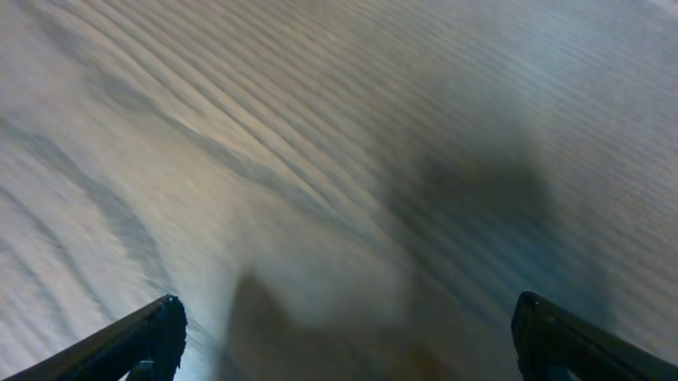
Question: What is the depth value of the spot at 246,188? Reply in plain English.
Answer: About 14.2 cm from the camera.

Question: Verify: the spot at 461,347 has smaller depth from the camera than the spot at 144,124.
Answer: yep

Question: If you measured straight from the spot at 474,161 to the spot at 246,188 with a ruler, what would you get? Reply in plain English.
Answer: Straight line: 9.5 cm.

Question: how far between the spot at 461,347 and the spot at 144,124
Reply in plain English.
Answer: 16.0 cm or so.

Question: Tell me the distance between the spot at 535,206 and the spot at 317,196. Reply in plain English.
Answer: I'd say 8.7 cm.

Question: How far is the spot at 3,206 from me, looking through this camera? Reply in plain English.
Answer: Depth: 14.3 cm.

